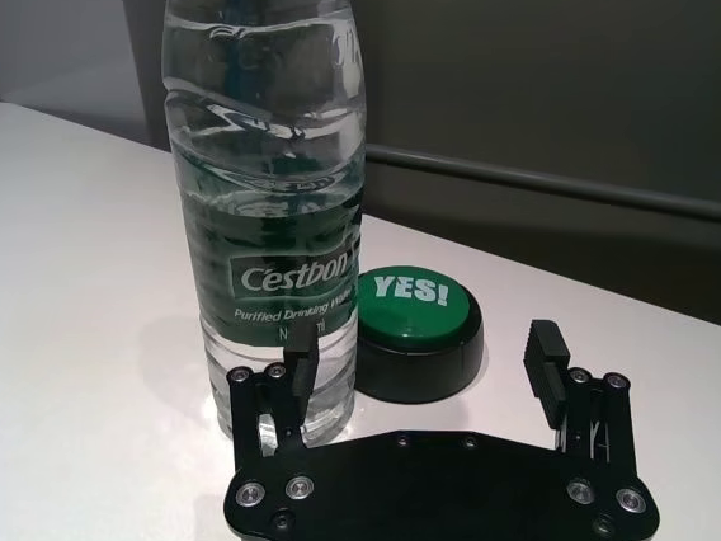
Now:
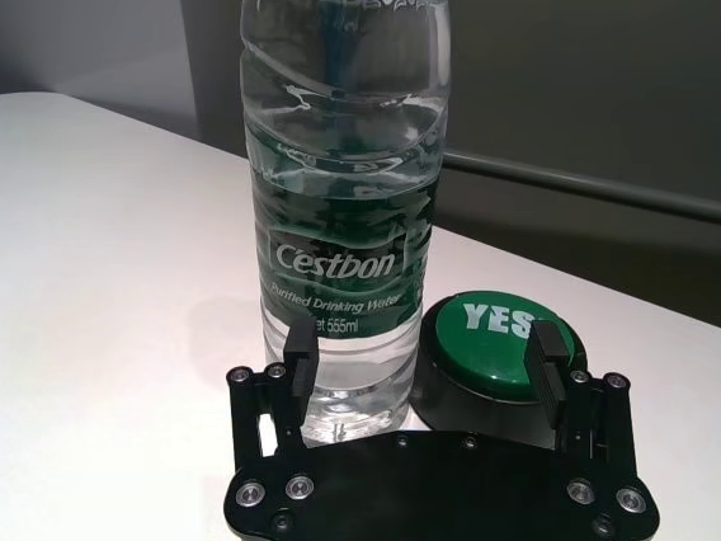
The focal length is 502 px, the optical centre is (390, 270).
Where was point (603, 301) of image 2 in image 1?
[505, 276]
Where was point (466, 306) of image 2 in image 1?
[376, 279]
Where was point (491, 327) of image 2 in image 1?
[397, 293]
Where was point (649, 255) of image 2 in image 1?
[575, 245]
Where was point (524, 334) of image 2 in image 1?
[424, 298]
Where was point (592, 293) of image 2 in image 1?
[496, 270]
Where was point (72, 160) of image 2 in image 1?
[26, 166]
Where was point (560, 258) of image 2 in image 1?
[497, 250]
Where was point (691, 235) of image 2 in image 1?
[610, 225]
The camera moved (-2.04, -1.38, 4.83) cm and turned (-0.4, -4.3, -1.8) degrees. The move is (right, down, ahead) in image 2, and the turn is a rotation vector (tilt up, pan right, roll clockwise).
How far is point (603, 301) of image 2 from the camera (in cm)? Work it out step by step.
Same point in image 1: (505, 276)
Lens distortion: small
With the camera's turn undone = (505, 276) rotated by (0.4, 4.3, 1.8) degrees = (545, 277)
Parallax in x = 545 - 603 = -58 px
Pixels from centre = 545 - 390 = 155 px
Depth = (focal length * move right - pixels from centre * move ahead) / parallax = (502 * (-2.04) - 155 * 4.83) / (-58) = (-1024.08 - 748.65) / (-58) = -1772.73 / (-58) = 30.6 cm
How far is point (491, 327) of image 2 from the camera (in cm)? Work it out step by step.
Same point in image 1: (397, 293)
Lens distortion: small
With the camera's turn undone = (397, 293) rotated by (0.4, 4.3, 1.8) degrees = (434, 290)
Parallax in x = 434 - 491 = -57 px
Pixels from centre = 434 - 390 = 44 px
Depth = (focal length * move right - pixels from centre * move ahead) / parallax = (502 * (-2.04) - 44 * 4.83) / (-57) = (-1024.08 - 212.52) / (-57) = -1236.6 / (-57) = 21.7 cm
